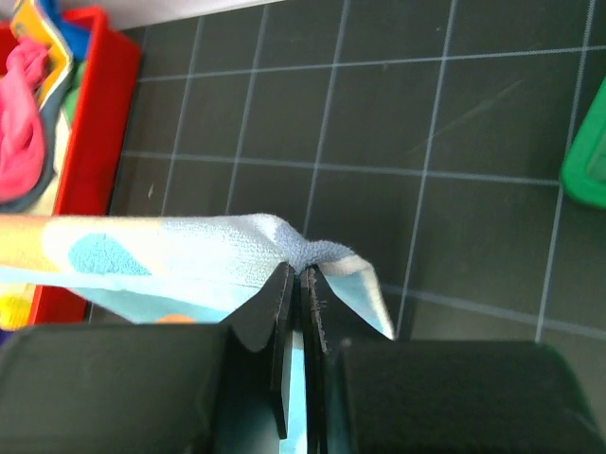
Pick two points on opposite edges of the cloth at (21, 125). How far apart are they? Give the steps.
Real size ≈ 22.8 cm
Endpoints: (20, 197), (23, 37)
Apparent size = √((23 - 20)² + (197 - 37)²) = 160 px
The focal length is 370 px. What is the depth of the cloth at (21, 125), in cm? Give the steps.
Depth = focal length × real size / apparent size = 370 × 22.8 / 160 = 52.7 cm
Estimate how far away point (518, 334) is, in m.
0.285
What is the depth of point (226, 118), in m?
0.442
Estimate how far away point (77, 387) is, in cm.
3.1
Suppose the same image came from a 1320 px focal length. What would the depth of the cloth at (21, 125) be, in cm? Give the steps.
Depth = focal length × real size / apparent size = 1320 × 22.8 / 160 = 188.1 cm
